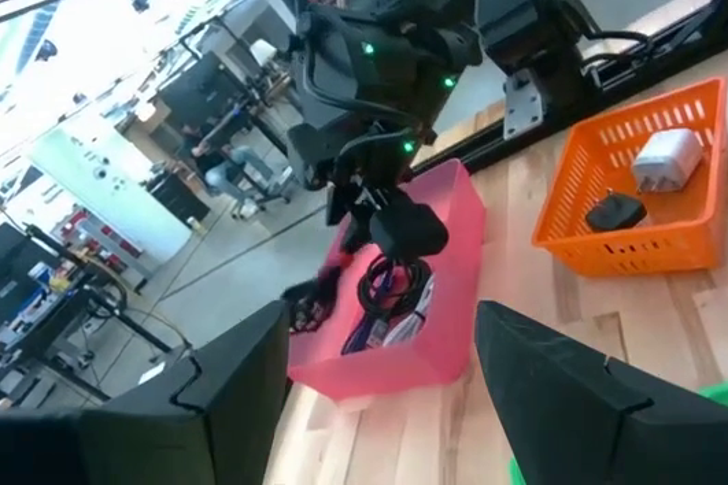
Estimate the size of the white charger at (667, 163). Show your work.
Real size: about 4.7 cm
Endpoints: (667, 130), (667, 191)
Size in pixels = 191 - 130 = 61 px
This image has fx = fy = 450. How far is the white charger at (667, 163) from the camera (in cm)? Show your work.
Depth = focal length * real size / size in pixels = 450 * 4.7 / 61 = 34.7 cm
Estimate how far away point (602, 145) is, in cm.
39.7
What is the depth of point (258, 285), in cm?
329.9
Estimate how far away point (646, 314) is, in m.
0.297
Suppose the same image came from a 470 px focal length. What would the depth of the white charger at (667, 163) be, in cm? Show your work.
Depth = focal length * real size / size in pixels = 470 * 4.7 / 61 = 36.2 cm
